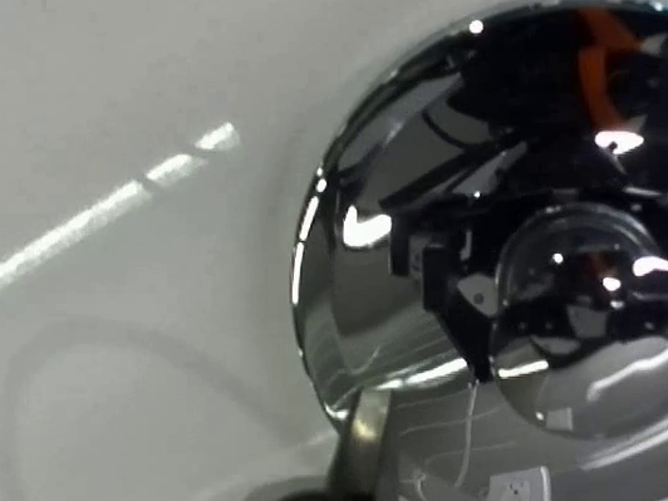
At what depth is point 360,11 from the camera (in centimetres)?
20.0

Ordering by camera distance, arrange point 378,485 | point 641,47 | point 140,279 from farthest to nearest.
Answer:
point 140,279 > point 641,47 > point 378,485

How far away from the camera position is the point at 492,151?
18.8 cm

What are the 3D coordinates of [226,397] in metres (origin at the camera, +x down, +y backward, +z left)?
(0.037, -0.233, 0.026)

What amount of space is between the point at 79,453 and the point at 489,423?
0.354 feet

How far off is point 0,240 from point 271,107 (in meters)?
0.073

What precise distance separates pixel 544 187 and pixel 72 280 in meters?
0.115

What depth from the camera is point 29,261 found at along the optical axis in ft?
0.756

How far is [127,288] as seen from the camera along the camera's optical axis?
228 mm

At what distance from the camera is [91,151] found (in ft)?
0.720

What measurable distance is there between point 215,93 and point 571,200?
8.2 centimetres

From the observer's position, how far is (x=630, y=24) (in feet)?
0.584

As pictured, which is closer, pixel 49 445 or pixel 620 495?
pixel 620 495

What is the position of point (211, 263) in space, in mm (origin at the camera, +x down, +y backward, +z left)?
(3, -223, 28)

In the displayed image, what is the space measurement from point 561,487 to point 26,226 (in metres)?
0.139

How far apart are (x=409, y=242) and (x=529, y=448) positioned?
5.5cm

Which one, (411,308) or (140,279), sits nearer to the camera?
(411,308)

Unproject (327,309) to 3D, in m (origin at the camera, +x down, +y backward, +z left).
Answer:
(0.013, -0.207, 0.001)

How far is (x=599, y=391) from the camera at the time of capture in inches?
7.34

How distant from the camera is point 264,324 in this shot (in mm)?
226

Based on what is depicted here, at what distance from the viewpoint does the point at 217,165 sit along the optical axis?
0.215 m

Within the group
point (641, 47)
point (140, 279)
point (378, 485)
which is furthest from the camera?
point (140, 279)

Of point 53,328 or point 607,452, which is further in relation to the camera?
point 53,328
